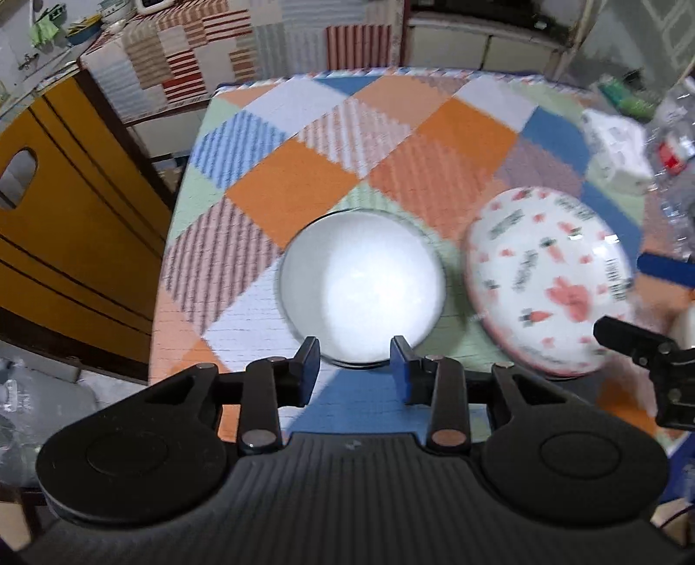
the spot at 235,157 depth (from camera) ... 40 cm.
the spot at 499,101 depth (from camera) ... 45 cm.
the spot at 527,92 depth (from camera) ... 47 cm.
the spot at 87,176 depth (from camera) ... 36 cm.
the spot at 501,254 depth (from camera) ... 29 cm.
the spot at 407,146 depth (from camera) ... 40 cm.
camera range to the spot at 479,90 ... 46 cm.
